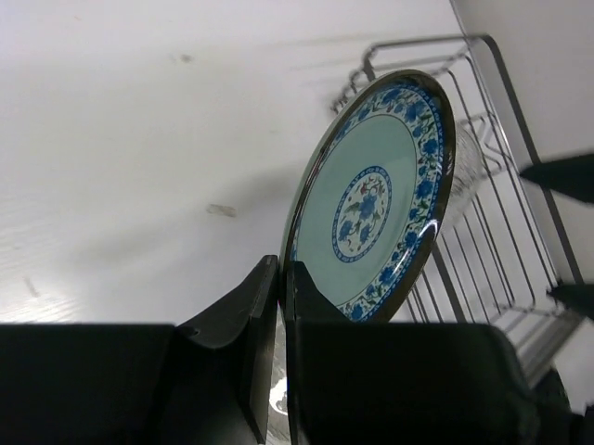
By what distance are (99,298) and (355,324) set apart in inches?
13.04

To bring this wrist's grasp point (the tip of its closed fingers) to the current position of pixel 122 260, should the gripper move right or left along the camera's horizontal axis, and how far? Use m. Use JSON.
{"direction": "left", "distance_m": 0.150}

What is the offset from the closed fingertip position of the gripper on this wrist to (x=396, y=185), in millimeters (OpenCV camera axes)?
(64, -40, 61)

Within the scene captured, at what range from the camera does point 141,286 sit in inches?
12.92

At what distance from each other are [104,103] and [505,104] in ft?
2.27

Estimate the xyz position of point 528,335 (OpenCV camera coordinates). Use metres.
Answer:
(0.387, 0.183, 0.603)

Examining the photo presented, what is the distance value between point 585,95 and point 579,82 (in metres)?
0.02

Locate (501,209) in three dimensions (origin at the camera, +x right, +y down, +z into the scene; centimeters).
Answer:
(34.9, -2.7, 61.7)

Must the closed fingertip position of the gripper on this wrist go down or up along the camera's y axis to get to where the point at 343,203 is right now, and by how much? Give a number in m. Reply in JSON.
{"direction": "up", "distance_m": 0.028}

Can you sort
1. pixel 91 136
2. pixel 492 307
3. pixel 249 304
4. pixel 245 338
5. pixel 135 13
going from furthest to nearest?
1. pixel 492 307
2. pixel 135 13
3. pixel 91 136
4. pixel 249 304
5. pixel 245 338

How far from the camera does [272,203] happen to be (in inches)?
16.01

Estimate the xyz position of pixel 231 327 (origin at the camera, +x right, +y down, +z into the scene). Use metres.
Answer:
(-0.014, 0.022, 0.078)

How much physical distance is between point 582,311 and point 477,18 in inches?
26.99

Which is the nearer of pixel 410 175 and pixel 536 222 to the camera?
pixel 410 175

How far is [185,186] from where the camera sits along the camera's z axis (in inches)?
14.26

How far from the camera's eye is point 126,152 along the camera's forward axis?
34.1 cm

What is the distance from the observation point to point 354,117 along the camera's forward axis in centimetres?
15.7

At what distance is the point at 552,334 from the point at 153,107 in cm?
73.1

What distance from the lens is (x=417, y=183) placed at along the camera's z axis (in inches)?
8.72

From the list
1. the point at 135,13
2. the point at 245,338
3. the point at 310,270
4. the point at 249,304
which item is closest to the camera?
the point at 245,338

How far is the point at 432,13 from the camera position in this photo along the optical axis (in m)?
0.62

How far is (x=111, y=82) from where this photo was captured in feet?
1.13

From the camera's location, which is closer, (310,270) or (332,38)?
(310,270)

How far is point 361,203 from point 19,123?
29.8 centimetres

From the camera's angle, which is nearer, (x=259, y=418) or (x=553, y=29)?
(x=259, y=418)

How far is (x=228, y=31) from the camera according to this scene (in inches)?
16.35

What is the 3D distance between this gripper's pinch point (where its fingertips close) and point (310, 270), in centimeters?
2.7
